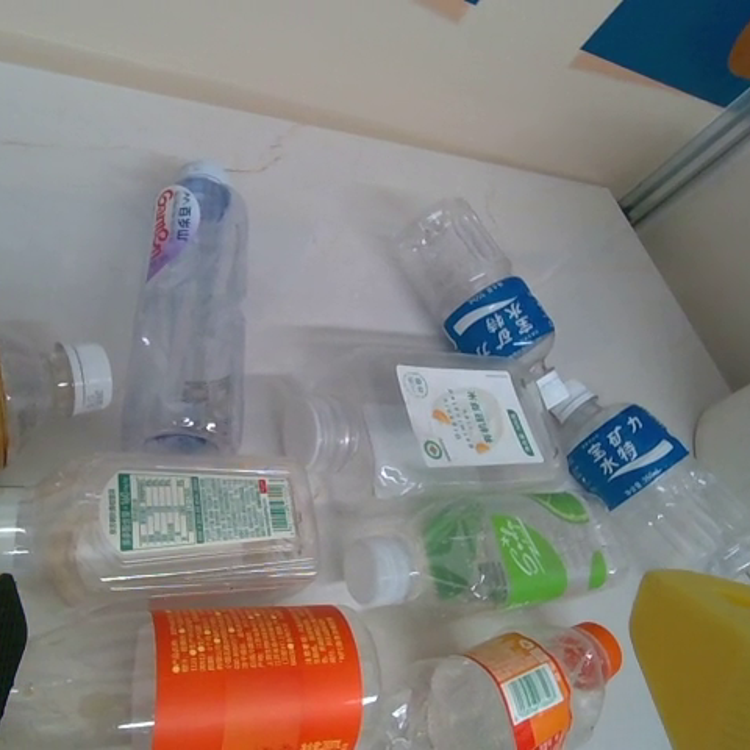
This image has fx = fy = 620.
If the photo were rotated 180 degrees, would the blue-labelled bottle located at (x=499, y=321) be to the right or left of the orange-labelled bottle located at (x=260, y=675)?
left
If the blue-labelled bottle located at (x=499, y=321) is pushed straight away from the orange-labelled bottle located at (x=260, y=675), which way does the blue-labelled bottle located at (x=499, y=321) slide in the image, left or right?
right
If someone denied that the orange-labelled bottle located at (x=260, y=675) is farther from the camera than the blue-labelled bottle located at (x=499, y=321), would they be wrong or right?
right
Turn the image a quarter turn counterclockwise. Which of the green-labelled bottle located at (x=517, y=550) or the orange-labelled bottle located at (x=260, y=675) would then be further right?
the orange-labelled bottle
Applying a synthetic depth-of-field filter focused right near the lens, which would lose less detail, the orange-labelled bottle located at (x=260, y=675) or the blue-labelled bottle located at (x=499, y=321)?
the orange-labelled bottle
